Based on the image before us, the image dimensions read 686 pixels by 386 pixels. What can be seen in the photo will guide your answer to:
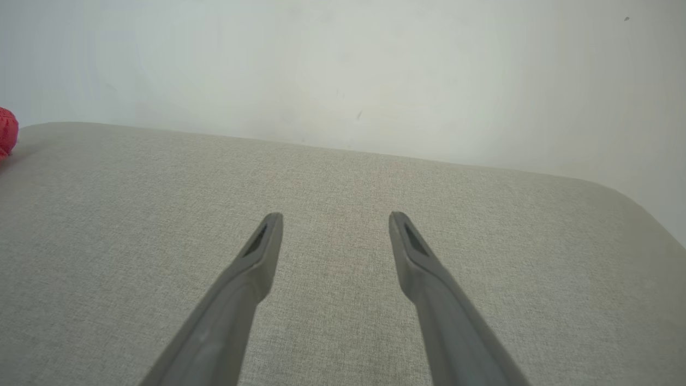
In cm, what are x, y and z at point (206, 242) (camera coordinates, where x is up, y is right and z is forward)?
(-4.1, -11.5, 22.6)

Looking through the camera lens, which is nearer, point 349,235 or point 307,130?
point 349,235

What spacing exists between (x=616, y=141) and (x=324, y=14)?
0.540 metres

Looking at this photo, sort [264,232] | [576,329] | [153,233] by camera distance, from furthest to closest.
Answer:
[153,233] > [576,329] > [264,232]

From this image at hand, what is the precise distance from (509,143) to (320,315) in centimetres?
47.0

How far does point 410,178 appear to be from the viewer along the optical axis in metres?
0.328

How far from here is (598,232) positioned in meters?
0.273

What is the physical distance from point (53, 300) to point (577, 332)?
37.7 cm

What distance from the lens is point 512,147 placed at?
485mm

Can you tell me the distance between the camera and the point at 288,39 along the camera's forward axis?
44.7cm

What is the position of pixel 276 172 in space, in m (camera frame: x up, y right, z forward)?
(0.025, -0.078, 0.317)

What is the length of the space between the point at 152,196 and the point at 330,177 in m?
0.185

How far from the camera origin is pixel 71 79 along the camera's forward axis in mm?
566

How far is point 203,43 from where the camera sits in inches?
18.69

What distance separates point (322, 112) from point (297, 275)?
376 mm

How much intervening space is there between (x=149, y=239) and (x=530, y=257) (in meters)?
0.331

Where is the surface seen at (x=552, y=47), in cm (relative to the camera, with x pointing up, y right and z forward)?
(21.9, 31.4, 38.7)

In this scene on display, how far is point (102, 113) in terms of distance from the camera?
60.4cm

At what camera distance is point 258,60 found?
47.6 cm

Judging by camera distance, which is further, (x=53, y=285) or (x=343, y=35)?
(x=343, y=35)

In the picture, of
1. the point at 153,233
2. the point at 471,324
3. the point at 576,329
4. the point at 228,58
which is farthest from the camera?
the point at 228,58

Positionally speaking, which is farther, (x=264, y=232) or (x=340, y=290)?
(x=340, y=290)

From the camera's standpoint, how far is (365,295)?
197 mm
